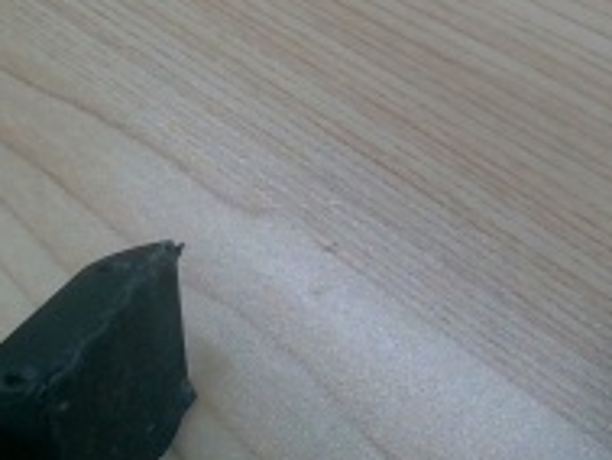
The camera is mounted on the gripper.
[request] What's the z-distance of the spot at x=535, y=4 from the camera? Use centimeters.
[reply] approximately 13.7 cm
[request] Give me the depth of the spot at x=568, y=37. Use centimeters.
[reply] approximately 13.2 cm
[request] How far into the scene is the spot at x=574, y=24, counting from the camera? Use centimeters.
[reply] approximately 13.3 cm
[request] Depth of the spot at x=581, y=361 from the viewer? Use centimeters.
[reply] approximately 9.9 cm
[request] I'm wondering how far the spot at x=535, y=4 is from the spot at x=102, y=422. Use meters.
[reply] approximately 0.113 m
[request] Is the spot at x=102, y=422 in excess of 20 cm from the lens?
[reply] no
